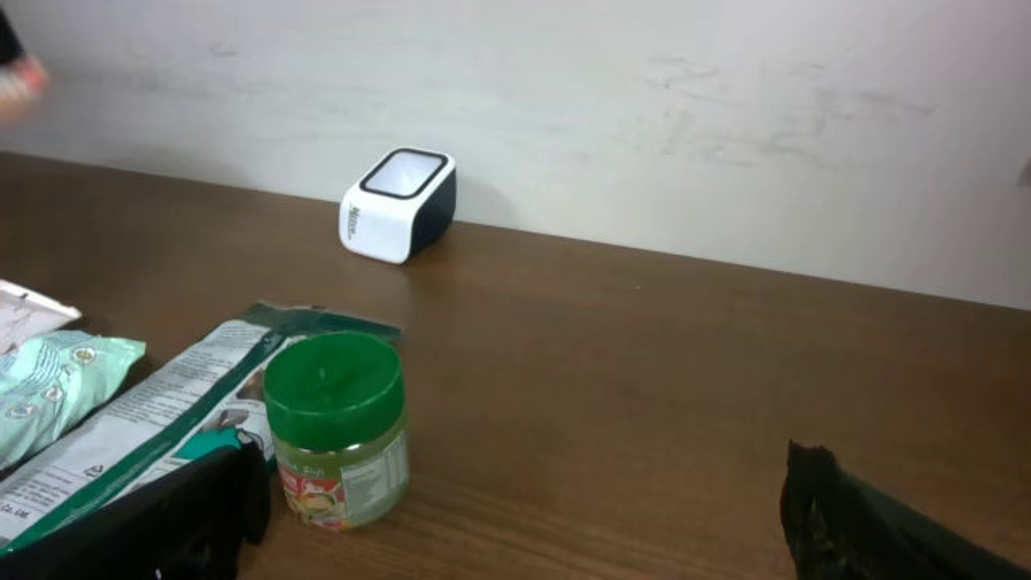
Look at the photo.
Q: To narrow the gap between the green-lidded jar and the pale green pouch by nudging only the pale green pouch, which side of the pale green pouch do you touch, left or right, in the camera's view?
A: left
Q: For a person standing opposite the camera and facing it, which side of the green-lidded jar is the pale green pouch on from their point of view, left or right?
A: right
